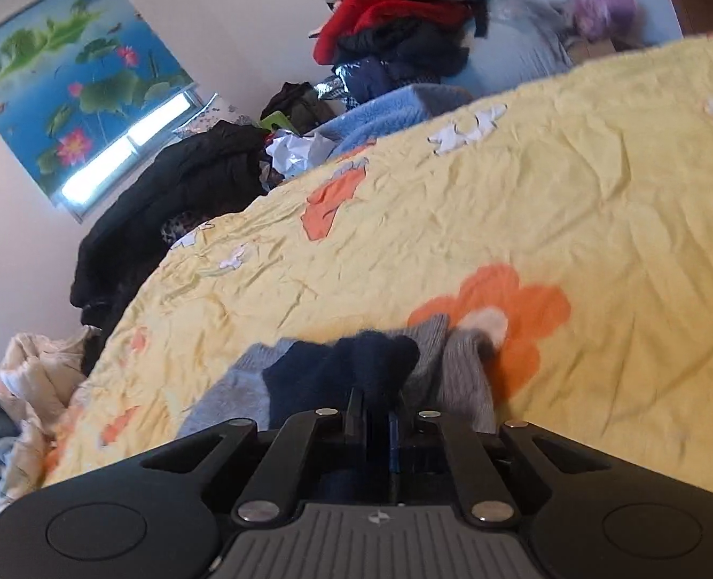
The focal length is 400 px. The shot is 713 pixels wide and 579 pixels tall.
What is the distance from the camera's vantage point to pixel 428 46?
1.32m

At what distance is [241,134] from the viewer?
91.0 cm

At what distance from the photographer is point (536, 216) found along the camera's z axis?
0.26m

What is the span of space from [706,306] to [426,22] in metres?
1.60

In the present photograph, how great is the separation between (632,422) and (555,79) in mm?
446

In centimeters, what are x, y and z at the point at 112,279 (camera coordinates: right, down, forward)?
(-65.0, -3.0, 92.0)

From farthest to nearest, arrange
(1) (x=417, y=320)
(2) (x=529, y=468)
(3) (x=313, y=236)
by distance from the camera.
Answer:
(3) (x=313, y=236), (1) (x=417, y=320), (2) (x=529, y=468)

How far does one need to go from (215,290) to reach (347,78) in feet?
4.18

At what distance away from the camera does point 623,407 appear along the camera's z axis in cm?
13.5

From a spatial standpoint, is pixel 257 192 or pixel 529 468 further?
pixel 257 192

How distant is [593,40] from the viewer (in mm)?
1219

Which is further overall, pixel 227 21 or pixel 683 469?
pixel 227 21

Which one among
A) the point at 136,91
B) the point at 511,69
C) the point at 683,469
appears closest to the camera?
the point at 683,469

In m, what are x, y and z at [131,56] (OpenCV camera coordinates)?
(-1.479, -1.518, 1.959)

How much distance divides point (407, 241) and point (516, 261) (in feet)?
0.37

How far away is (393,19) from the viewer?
4.244 ft

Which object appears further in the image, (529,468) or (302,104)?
(302,104)

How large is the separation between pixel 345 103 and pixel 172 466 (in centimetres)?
170.2

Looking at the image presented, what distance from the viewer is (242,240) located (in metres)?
0.62

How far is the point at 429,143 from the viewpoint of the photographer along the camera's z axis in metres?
0.47

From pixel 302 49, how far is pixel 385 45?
1310 mm

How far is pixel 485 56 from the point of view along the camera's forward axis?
4.427 ft

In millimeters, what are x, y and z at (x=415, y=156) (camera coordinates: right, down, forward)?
(70, -163, 465)
